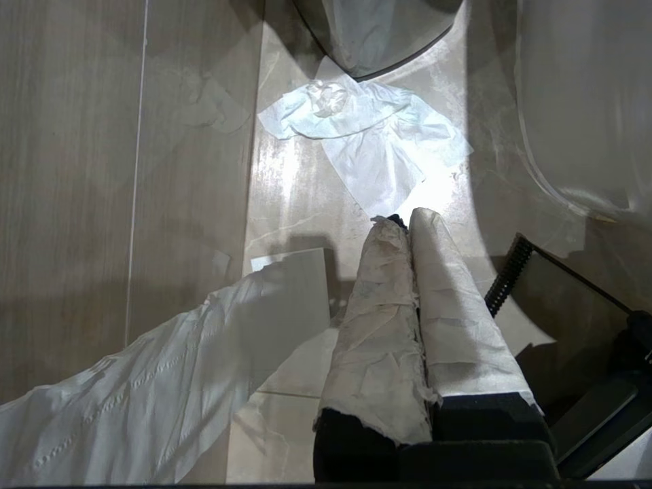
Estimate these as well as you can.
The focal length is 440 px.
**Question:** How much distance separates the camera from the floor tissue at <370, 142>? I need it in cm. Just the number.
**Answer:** 59.7

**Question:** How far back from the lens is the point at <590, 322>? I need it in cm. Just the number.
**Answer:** 58.9

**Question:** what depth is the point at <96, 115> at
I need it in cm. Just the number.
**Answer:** 29.0

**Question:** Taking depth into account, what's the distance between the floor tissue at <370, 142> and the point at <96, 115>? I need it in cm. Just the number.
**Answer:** 37.1

